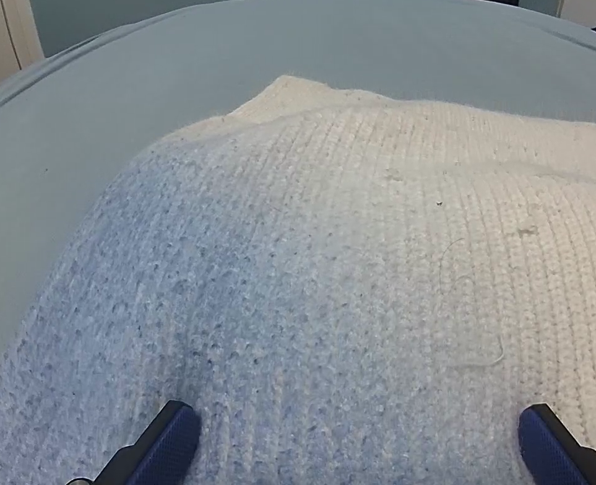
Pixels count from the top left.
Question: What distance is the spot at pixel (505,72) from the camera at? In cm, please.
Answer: 34.3 cm

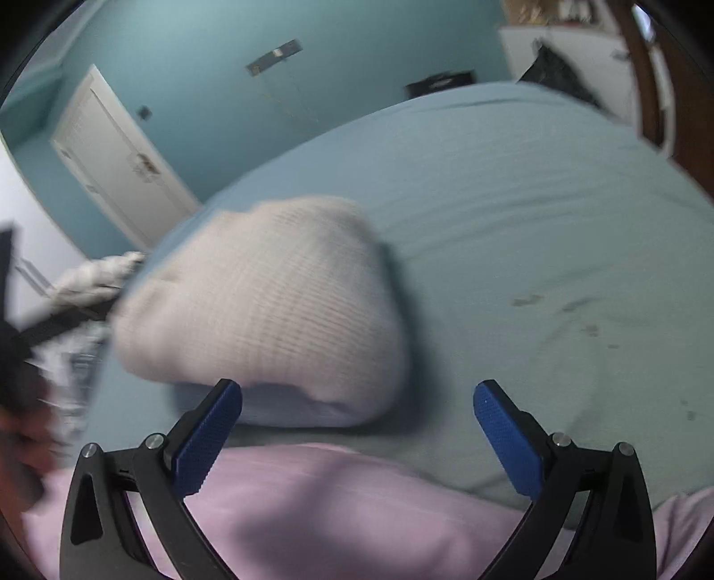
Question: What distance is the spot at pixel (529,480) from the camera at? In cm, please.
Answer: 6.0 cm

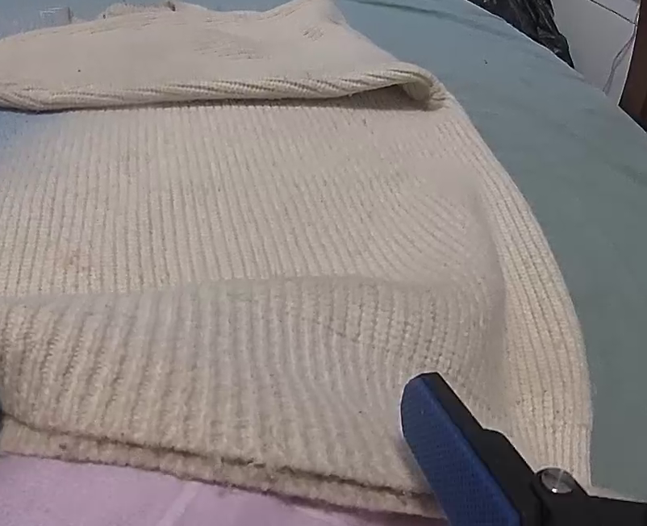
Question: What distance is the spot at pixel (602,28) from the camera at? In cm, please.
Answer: 115.6 cm

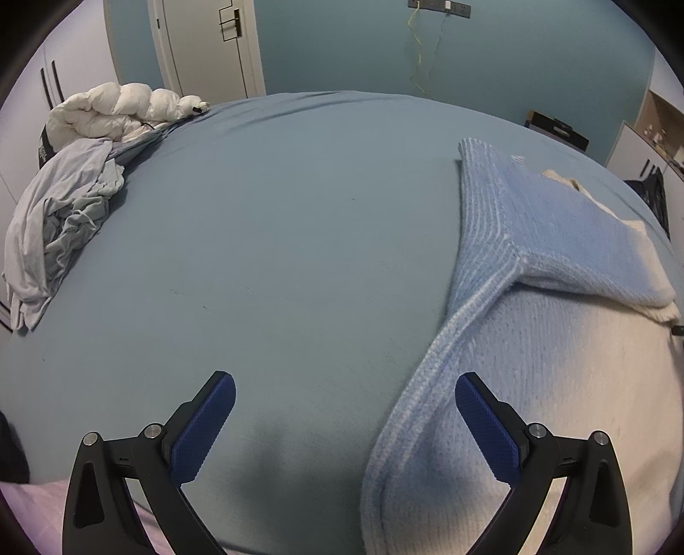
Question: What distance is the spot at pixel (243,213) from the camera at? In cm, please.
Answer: 30.2 cm

